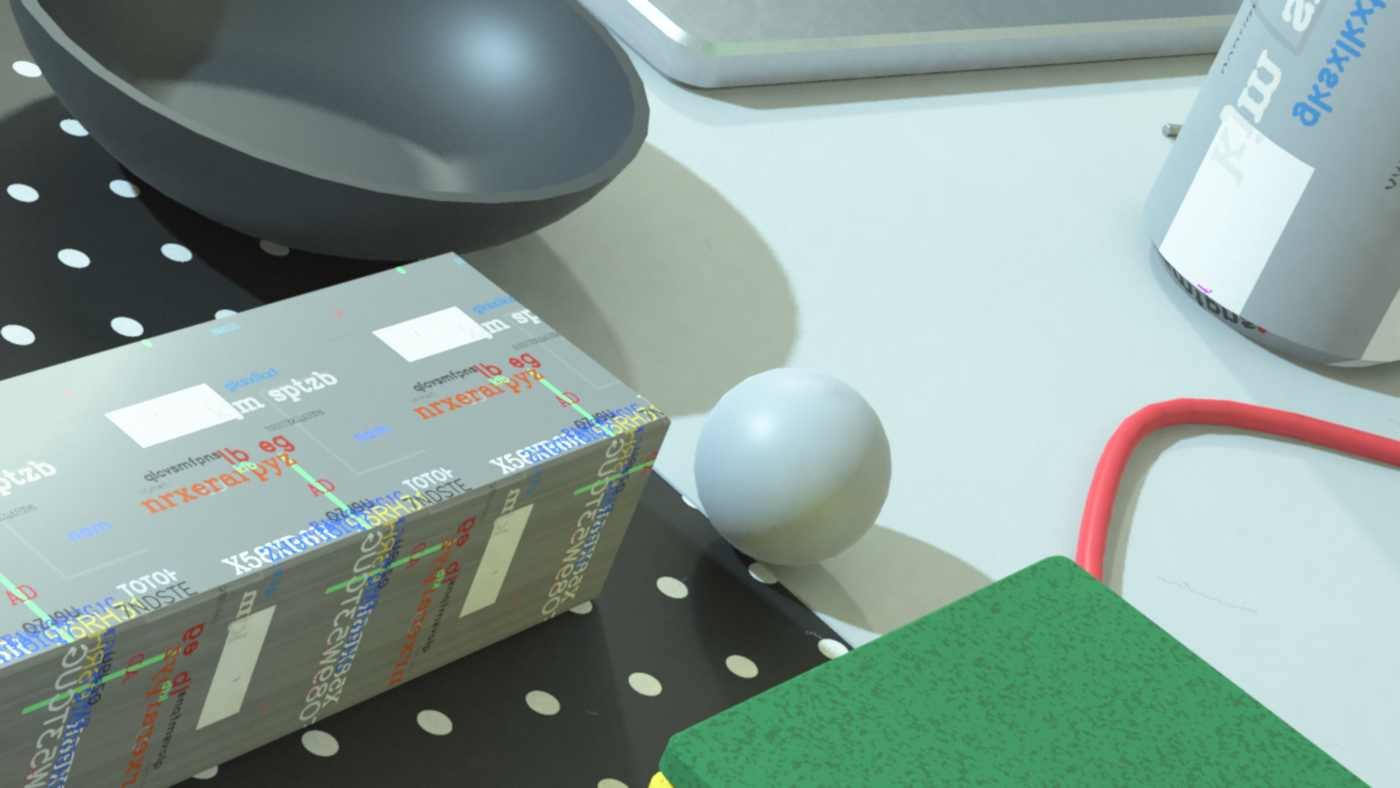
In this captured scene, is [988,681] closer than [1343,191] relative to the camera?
Yes

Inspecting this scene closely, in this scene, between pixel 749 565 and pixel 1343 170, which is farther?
pixel 1343 170

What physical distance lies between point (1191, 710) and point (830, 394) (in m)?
0.09

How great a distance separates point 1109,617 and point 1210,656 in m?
0.08

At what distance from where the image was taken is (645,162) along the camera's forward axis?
2.075 feet

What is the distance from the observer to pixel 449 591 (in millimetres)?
455

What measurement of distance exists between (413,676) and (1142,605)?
15.4 cm

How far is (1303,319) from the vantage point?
652 millimetres

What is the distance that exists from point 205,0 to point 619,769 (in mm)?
209

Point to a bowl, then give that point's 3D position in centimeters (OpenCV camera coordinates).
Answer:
(351,112), at (-6.8, -5.5, 59.7)

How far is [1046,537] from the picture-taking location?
563 millimetres

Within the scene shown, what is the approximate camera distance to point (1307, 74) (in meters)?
0.63

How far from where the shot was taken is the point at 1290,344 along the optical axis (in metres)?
0.66

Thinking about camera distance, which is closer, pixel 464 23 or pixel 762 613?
pixel 762 613

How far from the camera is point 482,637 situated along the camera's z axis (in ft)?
1.55

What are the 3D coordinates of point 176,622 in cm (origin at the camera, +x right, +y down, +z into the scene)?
(-6.8, 3.0, 39.9)

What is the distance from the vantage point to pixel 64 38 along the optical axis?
1.706 feet

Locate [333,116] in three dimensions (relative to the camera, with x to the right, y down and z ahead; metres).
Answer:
(-0.071, -0.054, 0.593)
